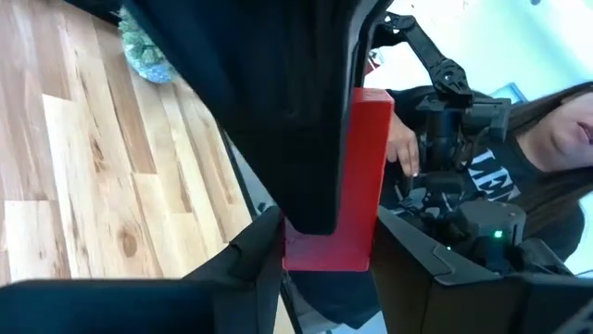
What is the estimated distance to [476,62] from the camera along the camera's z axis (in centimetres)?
298.4

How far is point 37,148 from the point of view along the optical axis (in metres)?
0.329

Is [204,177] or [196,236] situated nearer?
[196,236]

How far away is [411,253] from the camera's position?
70 mm

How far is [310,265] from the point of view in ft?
0.340

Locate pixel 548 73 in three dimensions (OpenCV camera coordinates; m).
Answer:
(2.308, -0.884, 2.734)

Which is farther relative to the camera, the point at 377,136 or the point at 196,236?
the point at 196,236

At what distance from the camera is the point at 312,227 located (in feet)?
0.293

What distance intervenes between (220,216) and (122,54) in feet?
1.087

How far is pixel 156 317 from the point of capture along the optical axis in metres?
0.036

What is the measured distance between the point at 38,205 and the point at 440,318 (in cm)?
38.2

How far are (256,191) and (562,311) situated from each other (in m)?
0.622

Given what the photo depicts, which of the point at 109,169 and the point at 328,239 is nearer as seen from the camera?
the point at 328,239

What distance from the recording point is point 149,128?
0.485 meters

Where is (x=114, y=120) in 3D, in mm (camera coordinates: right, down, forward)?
(-269, -72, 435)

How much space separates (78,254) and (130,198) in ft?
0.319

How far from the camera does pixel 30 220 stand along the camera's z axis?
292mm
